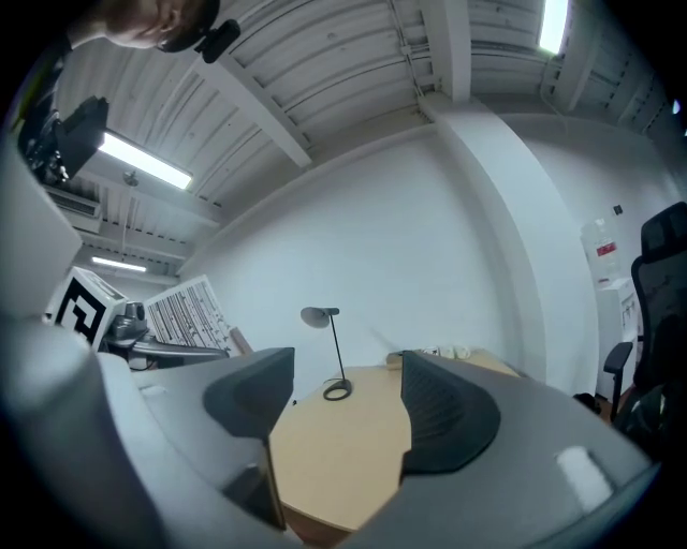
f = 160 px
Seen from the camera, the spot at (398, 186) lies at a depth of 119.8 cm.
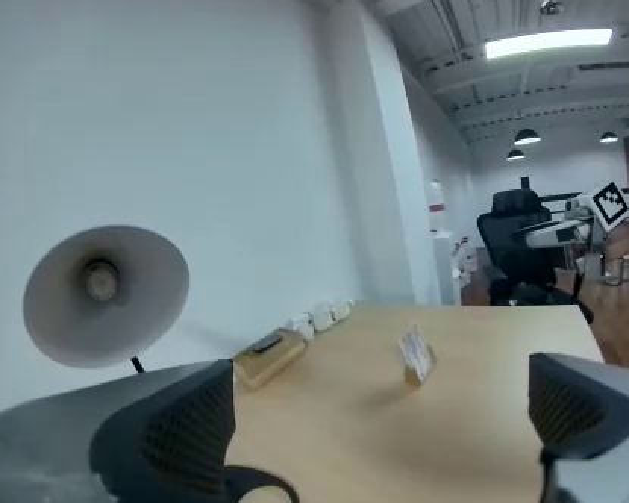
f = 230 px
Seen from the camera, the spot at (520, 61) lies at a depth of 147.0 cm.
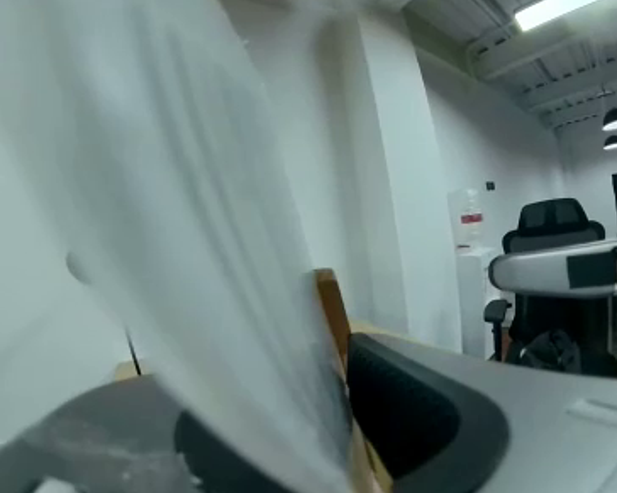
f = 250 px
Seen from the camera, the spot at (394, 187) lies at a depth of 123.8 cm.
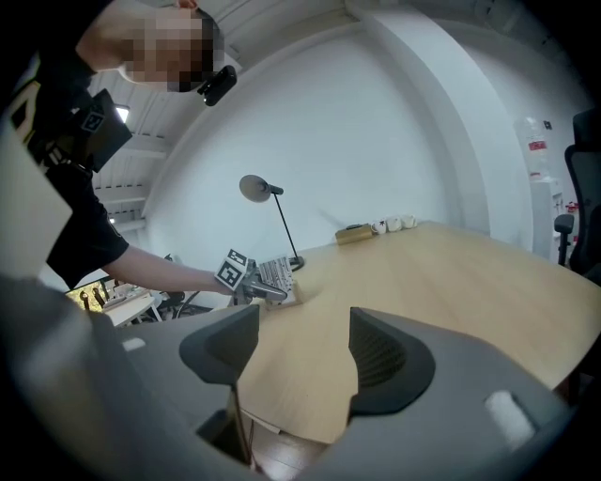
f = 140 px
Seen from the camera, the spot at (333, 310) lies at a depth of 29.5 cm.
